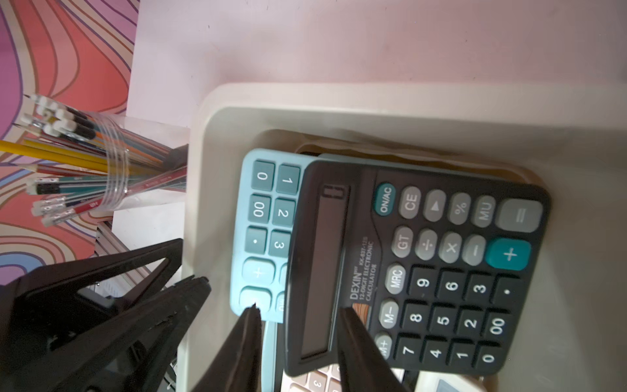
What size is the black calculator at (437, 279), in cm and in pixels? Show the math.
Real span ≈ 13.8 cm
Edges: (289, 266), (528, 288)
Span in pixels = √((528 − 289)² + (288 − 266)²) = 240 px
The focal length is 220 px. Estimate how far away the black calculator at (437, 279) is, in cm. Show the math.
Distance = focal length × real span ÷ span in pixels = 220 × 13.8 ÷ 240 = 12.7 cm
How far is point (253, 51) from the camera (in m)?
0.281
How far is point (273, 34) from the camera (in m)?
0.266
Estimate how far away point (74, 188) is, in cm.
19.3
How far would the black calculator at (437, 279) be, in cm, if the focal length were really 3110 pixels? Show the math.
Distance = focal length × real span ÷ span in pixels = 3110 × 13.8 ÷ 240 = 178.8 cm
